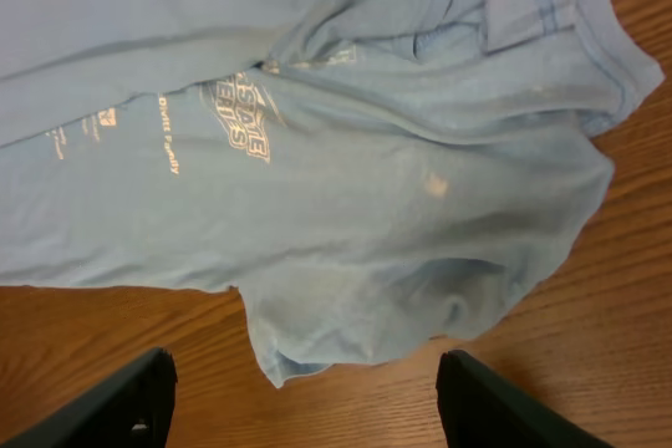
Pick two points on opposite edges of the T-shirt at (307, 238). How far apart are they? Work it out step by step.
Actual size ≈ 22.7 cm
Edge pixels: (261, 65), (341, 362)
Apparent size = √((341 - 261)² + (362 - 65)²) = 308 px
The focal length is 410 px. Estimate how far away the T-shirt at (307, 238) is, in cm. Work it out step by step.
Distance from the camera = focal length × actual size / apparent size = 410 × 22.7 / 308 = 30.2 cm
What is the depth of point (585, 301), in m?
0.26
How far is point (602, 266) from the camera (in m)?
0.25
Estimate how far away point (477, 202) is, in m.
0.26
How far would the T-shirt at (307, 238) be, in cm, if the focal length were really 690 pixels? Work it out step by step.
Distance from the camera = focal length × actual size / apparent size = 690 × 22.7 / 308 = 50.9 cm
